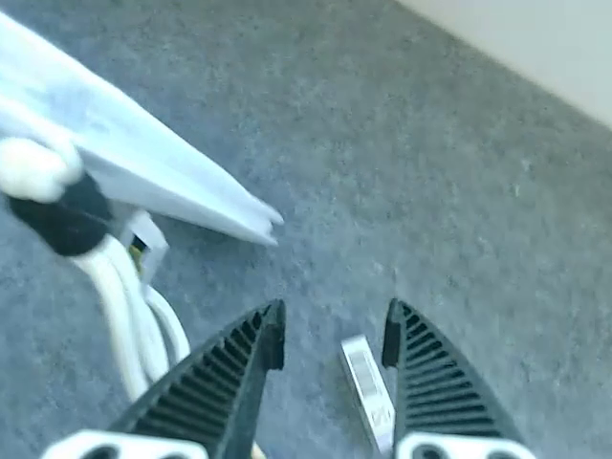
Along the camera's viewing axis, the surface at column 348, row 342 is 249 millimetres out.
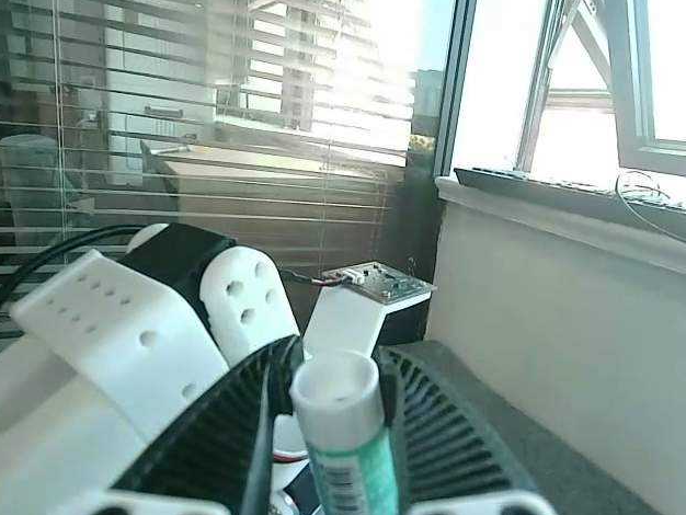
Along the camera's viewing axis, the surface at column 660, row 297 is 474 millimetres out.
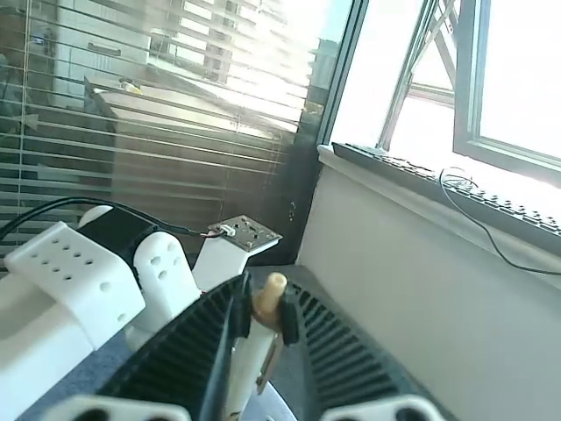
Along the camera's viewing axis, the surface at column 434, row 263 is 588 millimetres out.
